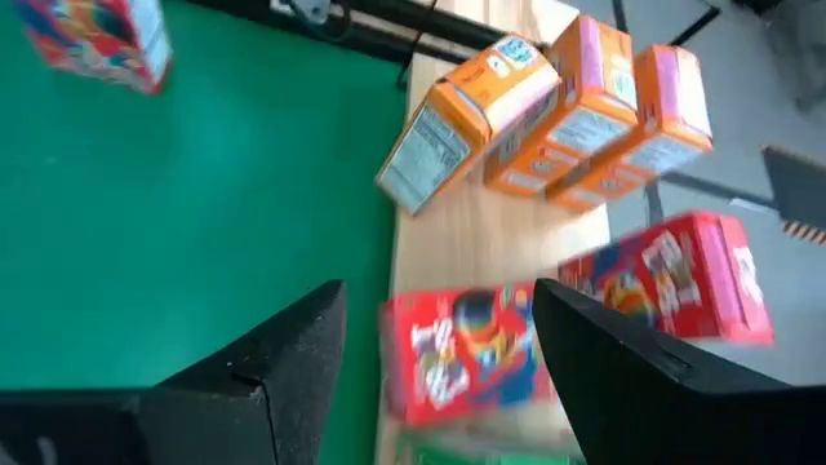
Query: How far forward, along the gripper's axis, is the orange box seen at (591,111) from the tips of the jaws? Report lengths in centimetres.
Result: 16.0 centimetres.
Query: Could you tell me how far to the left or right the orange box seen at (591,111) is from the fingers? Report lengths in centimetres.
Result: Right: 9.6 centimetres.
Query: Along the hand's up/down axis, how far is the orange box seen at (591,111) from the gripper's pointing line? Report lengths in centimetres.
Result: Up: 3.4 centimetres.
